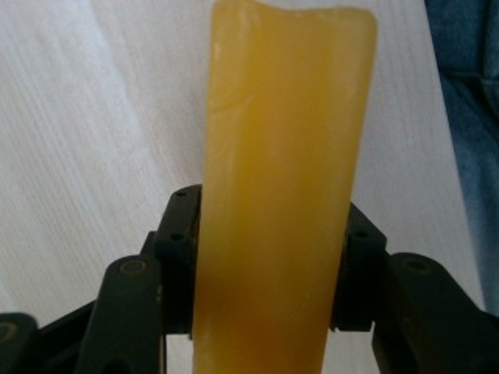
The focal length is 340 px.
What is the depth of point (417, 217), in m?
0.14
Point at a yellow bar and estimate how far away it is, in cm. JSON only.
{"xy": [290, 56], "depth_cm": 6.1}
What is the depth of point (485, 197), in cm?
18.7
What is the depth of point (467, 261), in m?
0.14
